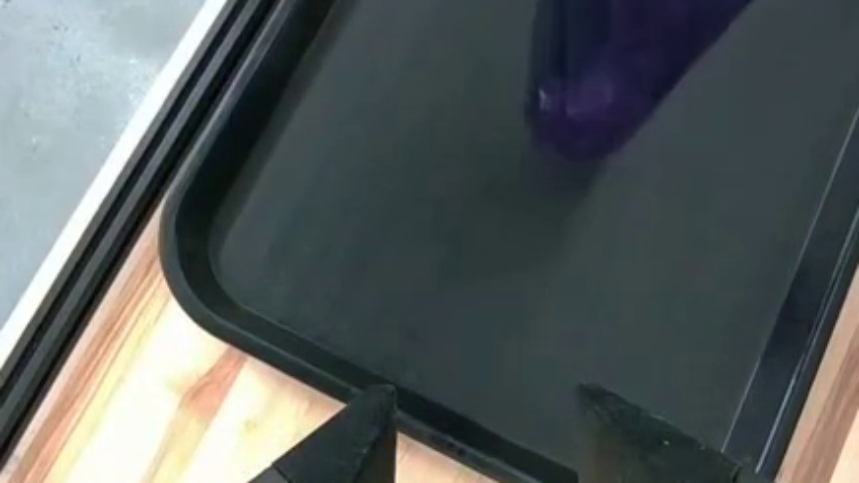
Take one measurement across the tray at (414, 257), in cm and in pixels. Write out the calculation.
Actual size ≈ 36.1 cm
Edge pixels: (259, 32), (853, 261)
Size in the image = √((853 − 259)² + (261 − 32)²) = 637 px
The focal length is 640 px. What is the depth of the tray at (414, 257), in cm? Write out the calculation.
Distance = focal length × actual size ÷ size in the image = 640 × 36.1 ÷ 637 = 36.3 cm
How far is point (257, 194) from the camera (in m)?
0.380
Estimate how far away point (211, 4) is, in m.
0.396
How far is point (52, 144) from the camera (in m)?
1.323
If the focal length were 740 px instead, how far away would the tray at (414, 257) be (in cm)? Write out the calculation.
Distance = focal length × actual size ÷ size in the image = 740 × 36.1 ÷ 637 = 41.9 cm
